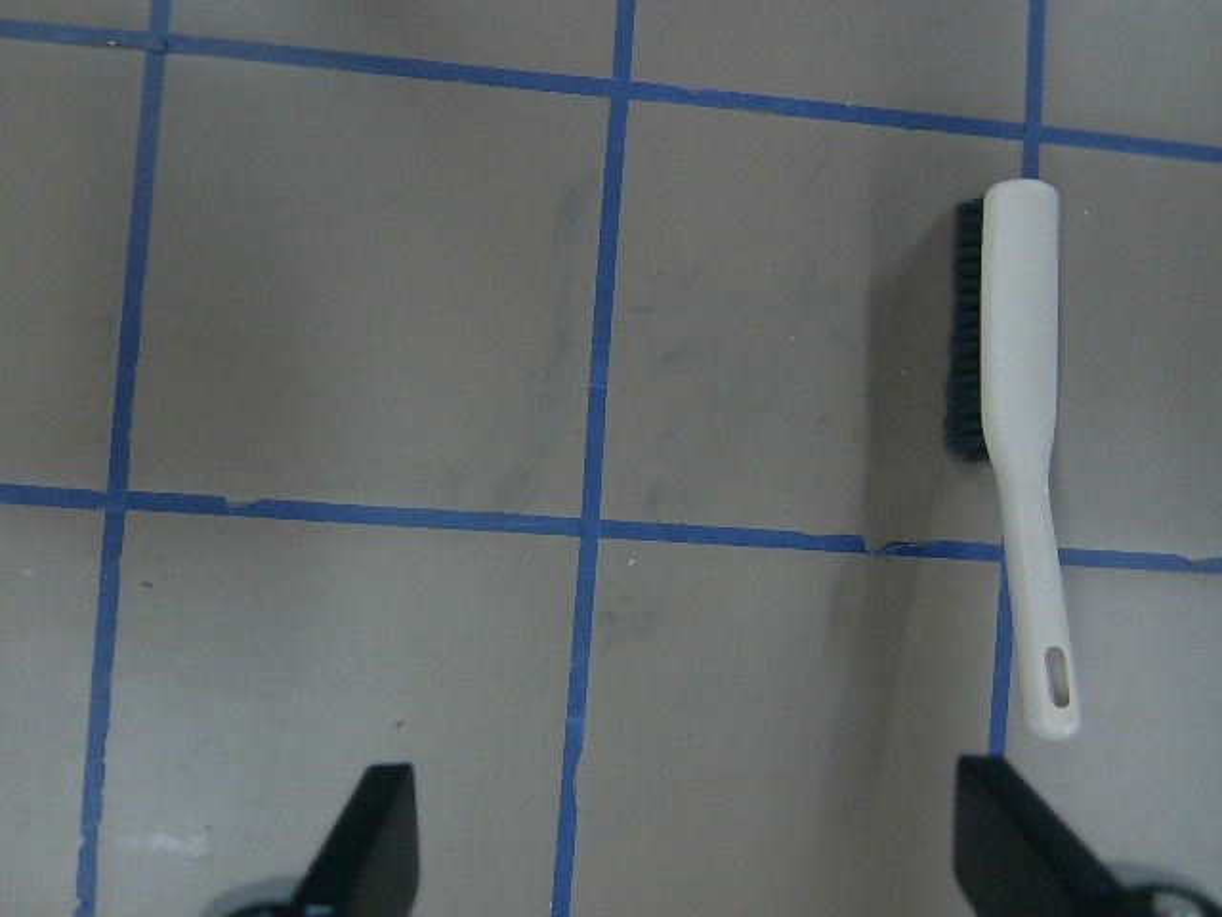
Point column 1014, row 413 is 55 mm above the table.
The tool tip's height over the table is 318 mm.
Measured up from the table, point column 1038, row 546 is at 62 mm.
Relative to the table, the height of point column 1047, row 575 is 65 mm.
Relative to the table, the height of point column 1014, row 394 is 55 mm.
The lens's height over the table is 476 mm.
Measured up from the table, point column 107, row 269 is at 0 mm.
